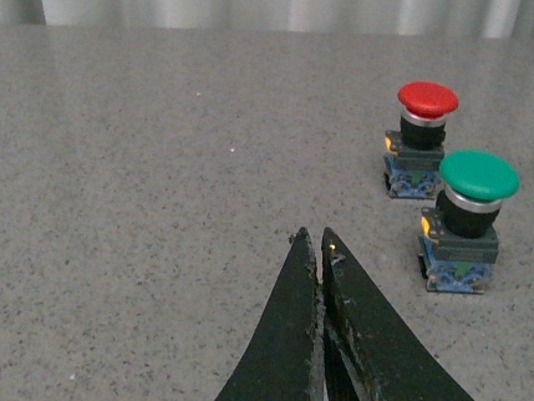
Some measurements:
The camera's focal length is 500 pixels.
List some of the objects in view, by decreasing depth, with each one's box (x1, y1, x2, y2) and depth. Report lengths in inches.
red push button: [398, 81, 459, 118], 12.3 in
green push button: [439, 149, 519, 202], 9.2 in

